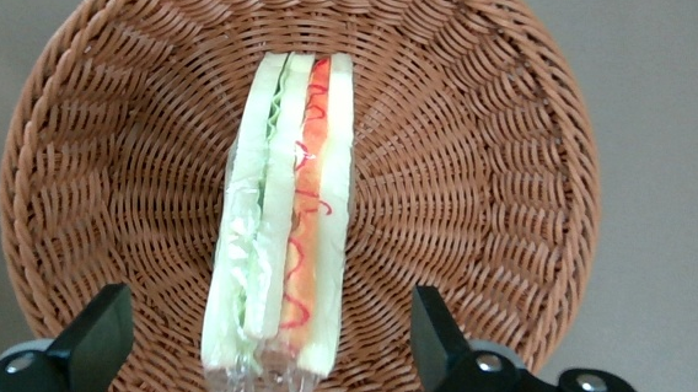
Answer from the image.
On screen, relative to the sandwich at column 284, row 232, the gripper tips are lower.
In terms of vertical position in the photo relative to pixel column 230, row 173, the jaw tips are further down.
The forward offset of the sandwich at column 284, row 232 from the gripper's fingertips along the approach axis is 22 mm.
